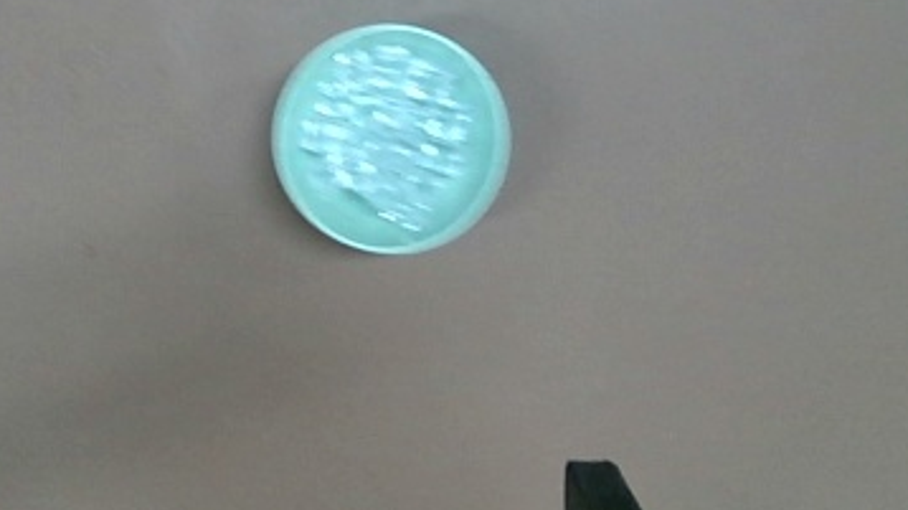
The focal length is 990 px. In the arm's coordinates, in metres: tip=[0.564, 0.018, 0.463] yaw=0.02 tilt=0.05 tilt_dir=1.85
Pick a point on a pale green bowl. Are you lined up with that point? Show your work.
Pale green bowl: pixel (341, 211)
Where the gripper would land: (328, 173)
Offset right in the image ≈ 0.008 m
Offset up in the image ≈ -0.023 m
Image right, in the arm's axes = (cos(yaw), sin(yaw)) = (cos(0.02), sin(0.02)) = (1.000, 0.020)
Image up, in the arm's axes = (-sin(yaw), cos(yaw)) = (-0.020, 1.000)
Move = offset right * image right + offset up * image up = 0.008 * (1.000, 0.020) + (-0.023) * (-0.020, 1.000) = (0.008, -0.023) m
Target = tip + move = (0.564, 0.018) + (0.008, -0.023) = (0.572, -0.005) m
Length of the move = sqrt(0.008^2 + (-0.023)^2) = 0.024 m
Lined up (within 0.02 m)? 0.024 >= 0.02, so no
